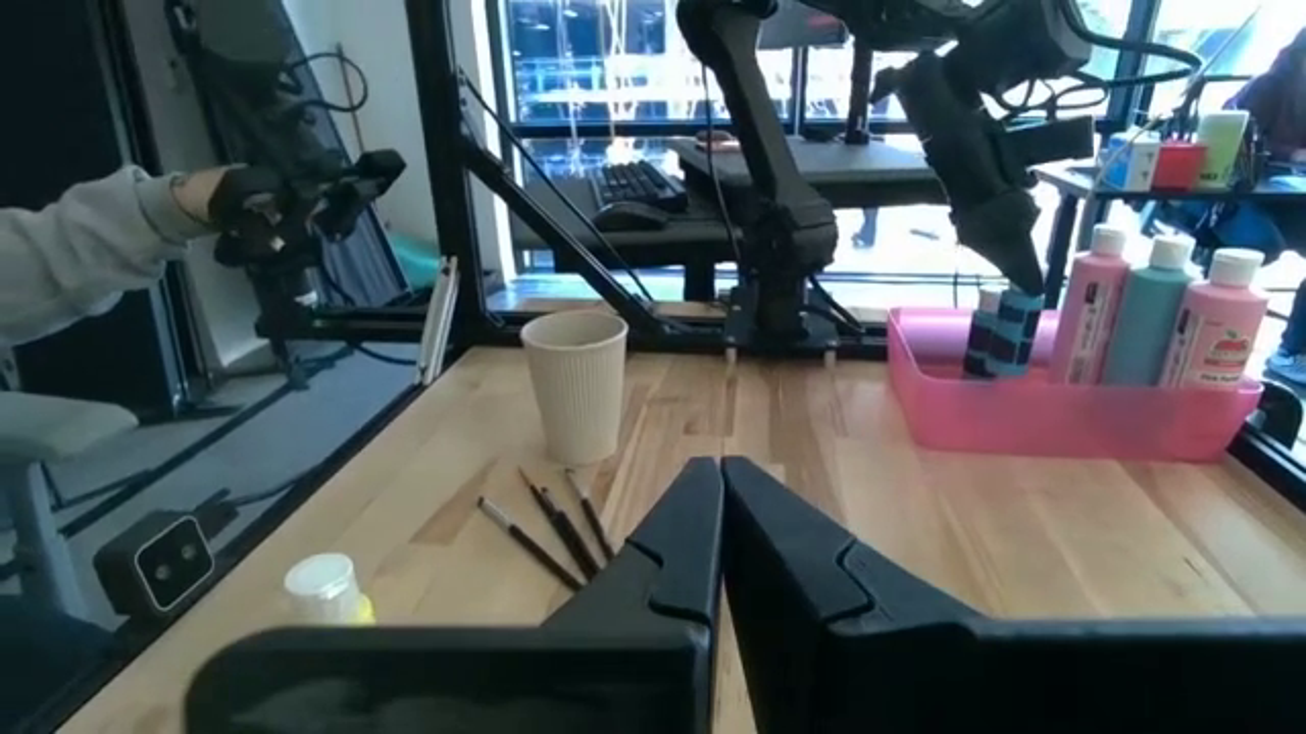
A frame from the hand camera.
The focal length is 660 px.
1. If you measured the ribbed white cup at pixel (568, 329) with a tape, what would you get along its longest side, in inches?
4.9in
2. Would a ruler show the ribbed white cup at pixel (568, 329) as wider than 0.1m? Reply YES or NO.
NO
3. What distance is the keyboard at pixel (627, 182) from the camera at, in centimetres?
125.4cm
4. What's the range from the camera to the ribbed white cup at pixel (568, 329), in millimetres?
547mm
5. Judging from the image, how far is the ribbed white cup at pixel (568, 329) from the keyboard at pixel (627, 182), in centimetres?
77.5cm
